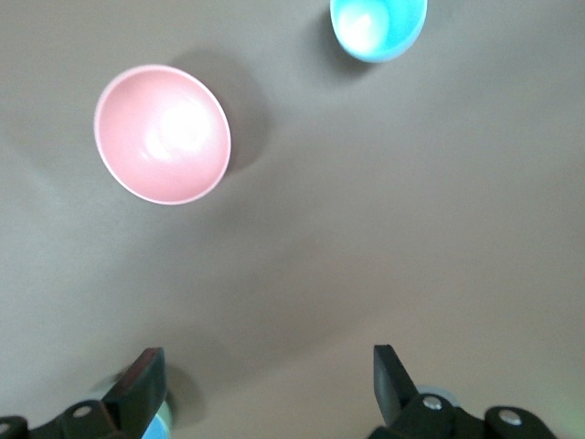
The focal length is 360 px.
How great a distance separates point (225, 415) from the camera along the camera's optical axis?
547mm

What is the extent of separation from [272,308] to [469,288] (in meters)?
0.258

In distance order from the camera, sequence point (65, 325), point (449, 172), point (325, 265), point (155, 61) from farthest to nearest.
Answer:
point (65, 325)
point (325, 265)
point (449, 172)
point (155, 61)

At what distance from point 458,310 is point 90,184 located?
0.493 metres

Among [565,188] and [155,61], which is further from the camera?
[565,188]

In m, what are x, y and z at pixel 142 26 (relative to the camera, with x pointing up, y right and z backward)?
(0.201, -0.158, -0.362)

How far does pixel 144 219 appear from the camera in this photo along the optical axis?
0.439m

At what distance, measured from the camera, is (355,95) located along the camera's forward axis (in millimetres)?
380

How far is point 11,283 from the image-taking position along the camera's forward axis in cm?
47.5

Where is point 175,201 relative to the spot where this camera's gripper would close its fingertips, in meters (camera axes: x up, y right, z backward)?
(0.081, -0.121, -0.228)

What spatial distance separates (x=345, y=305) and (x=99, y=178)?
0.347 metres

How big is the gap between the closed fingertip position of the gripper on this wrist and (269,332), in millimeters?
341

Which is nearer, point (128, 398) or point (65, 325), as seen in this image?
point (128, 398)

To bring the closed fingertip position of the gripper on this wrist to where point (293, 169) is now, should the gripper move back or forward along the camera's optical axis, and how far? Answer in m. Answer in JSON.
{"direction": "forward", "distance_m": 0.247}

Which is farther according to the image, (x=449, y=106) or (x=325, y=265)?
(x=325, y=265)

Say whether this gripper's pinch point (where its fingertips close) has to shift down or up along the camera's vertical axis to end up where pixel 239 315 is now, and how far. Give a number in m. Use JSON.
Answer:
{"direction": "down", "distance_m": 0.070}

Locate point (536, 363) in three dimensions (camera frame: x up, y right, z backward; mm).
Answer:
(-201, 339, -493)

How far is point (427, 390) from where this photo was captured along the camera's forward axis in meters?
0.508

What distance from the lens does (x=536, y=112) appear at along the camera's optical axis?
37.9cm

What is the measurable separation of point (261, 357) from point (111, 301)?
0.223 meters

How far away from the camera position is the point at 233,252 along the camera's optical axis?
45.1 cm

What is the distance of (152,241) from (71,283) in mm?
136

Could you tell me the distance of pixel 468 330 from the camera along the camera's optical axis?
1.564 ft

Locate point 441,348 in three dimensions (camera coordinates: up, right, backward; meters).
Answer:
(-0.178, 0.204, -0.489)

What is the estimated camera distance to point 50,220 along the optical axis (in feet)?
1.455

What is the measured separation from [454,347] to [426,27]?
404 millimetres

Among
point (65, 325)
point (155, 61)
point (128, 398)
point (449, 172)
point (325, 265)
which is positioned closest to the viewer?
point (128, 398)
